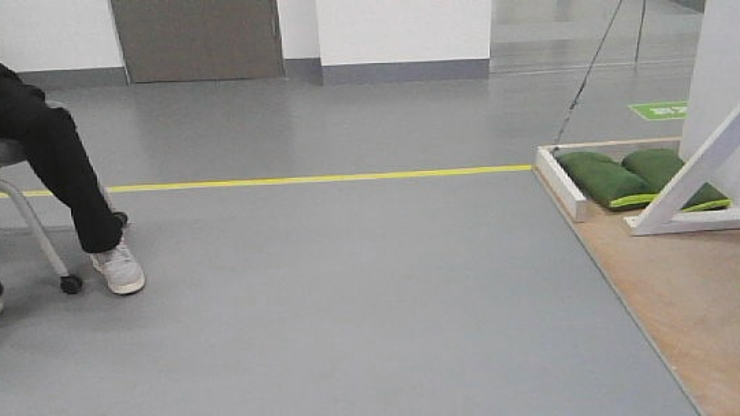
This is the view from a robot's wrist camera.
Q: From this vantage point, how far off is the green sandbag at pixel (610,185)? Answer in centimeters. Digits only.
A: 227.1
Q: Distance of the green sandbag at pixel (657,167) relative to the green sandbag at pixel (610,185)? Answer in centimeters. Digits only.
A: 25.0
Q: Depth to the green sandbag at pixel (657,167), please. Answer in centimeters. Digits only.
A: 239.6
